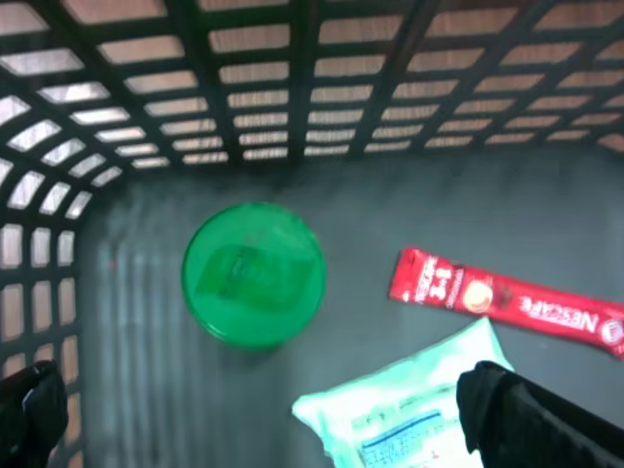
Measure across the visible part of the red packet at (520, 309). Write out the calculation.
True size ≈ 2.6 cm
Edge pixels: (517, 324), (528, 283)
Size in the image = √((528 − 517)² + (324 − 283)²) = 42 px
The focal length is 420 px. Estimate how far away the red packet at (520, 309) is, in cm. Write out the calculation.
Distance = focal length × true size ÷ size in the image = 420 × 2.6 ÷ 42 = 26.0 cm
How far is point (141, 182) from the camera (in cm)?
27.4
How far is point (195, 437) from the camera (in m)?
0.265
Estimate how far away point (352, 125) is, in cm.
21.6
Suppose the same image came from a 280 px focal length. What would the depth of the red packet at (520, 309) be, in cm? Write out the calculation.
Distance = focal length × true size ÷ size in the image = 280 × 2.6 ÷ 42 = 17.3 cm
